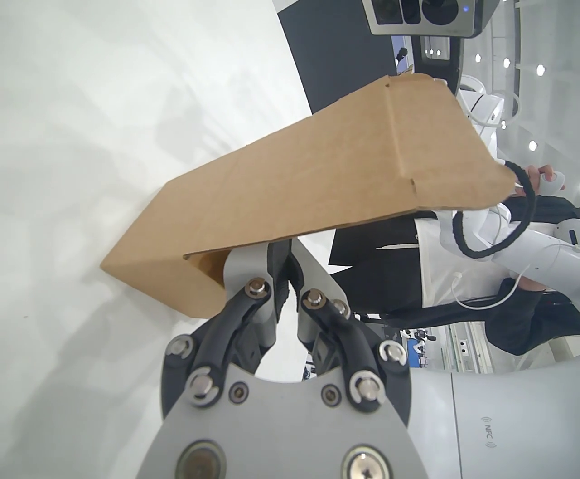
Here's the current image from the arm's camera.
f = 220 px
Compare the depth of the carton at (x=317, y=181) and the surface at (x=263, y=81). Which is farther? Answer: The surface at (x=263, y=81)
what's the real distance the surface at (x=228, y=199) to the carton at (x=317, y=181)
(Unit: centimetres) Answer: 4.6 centimetres
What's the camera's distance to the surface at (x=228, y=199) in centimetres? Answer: 10.7 centimetres
